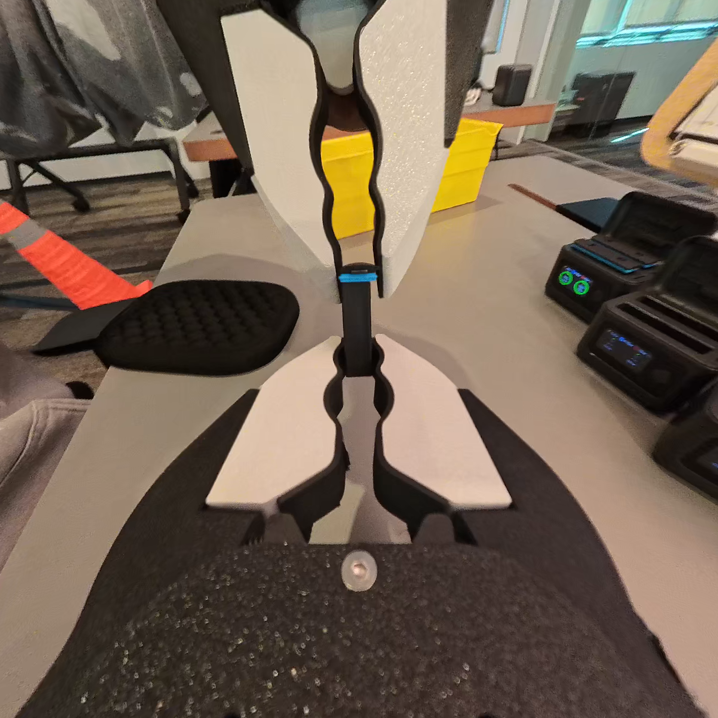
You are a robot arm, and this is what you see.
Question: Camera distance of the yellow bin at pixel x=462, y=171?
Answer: approximately 45.3 centimeters

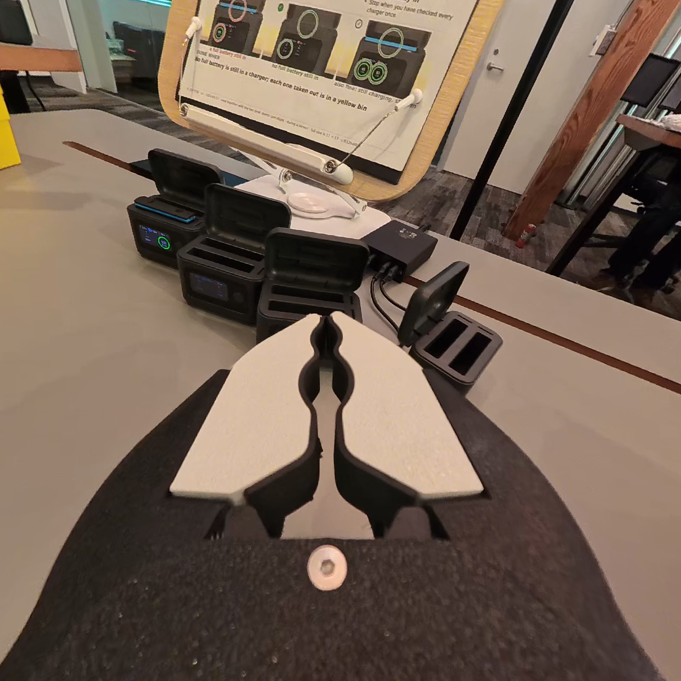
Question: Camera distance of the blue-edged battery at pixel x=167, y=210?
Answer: approximately 28.8 centimeters

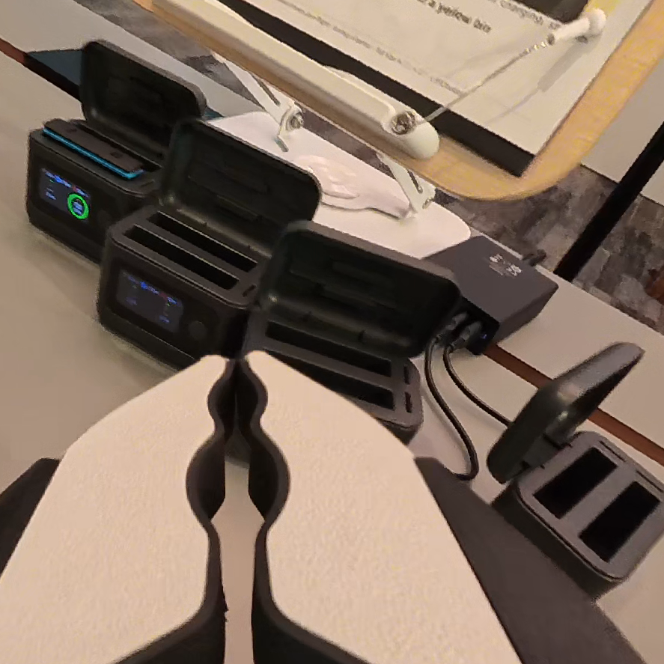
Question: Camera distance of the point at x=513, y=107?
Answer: approximately 32.5 centimeters

